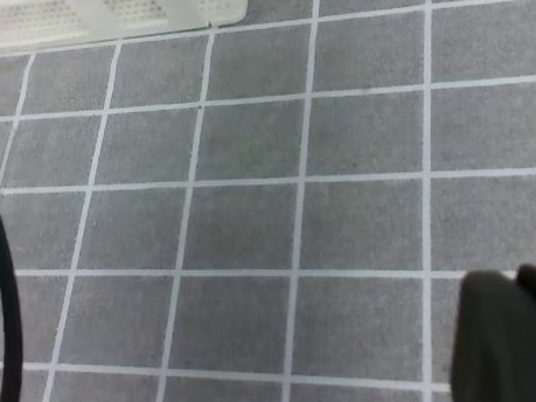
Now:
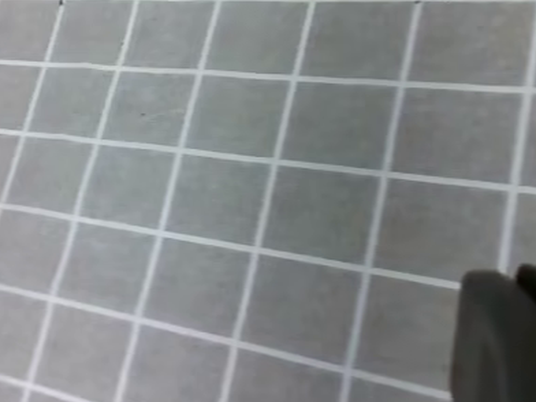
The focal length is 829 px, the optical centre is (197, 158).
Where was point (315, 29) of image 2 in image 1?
[107, 139]
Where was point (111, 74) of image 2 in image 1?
out of view
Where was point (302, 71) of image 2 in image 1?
[97, 181]
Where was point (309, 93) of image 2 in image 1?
[104, 202]
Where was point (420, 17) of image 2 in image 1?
[203, 120]
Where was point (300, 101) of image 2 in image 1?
[95, 210]
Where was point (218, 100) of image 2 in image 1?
[14, 218]
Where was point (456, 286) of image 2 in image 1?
[249, 378]
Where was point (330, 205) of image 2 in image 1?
[126, 311]
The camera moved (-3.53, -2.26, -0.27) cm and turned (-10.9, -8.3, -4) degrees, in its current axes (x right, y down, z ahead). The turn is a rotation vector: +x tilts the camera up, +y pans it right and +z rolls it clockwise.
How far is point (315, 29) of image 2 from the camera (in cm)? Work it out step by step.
Match in image 1: (107, 139)
Lens distortion: small
Corrected for the turn = (107, 139) rotated by (10.9, 8.3, 4) degrees = (234, -23)
Disparity in x = 234 - 315 = -81 px
Pixels from centre = 234 - 197 = 37 px
Depth = (focal length · move right - pixels from centre · move ahead) / disparity = (829 · (-3.53) - 37 · (-0.27)) / (-81) = (-2926.37 - (-9.99)) / (-81) = -2916.38 / (-81) = 36.0 cm
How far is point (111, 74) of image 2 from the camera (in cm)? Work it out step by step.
Match in image 1: out of view, so can't triangulate
Depth ≈ 41.2 cm
